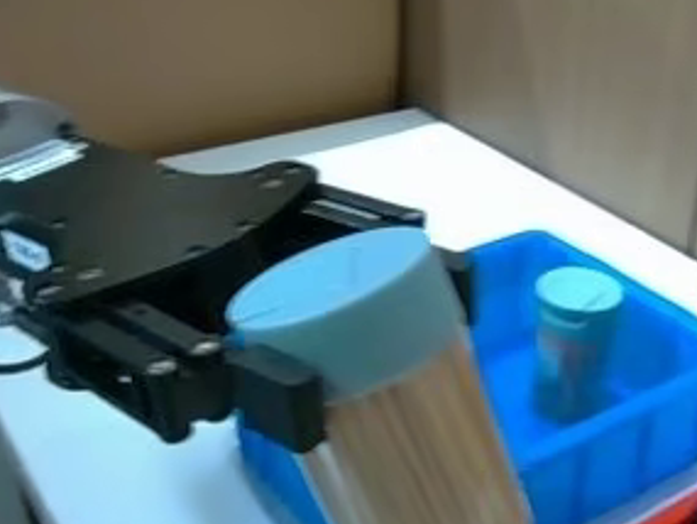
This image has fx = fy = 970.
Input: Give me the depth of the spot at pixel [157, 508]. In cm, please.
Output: 50.3 cm
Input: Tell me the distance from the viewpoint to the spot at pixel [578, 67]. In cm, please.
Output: 78.5 cm
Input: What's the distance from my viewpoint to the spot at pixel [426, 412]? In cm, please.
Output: 20.8 cm
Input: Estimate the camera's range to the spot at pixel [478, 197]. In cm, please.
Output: 82.8 cm
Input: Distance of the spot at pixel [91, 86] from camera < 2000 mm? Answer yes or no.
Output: yes
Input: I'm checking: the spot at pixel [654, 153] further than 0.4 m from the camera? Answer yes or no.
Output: yes
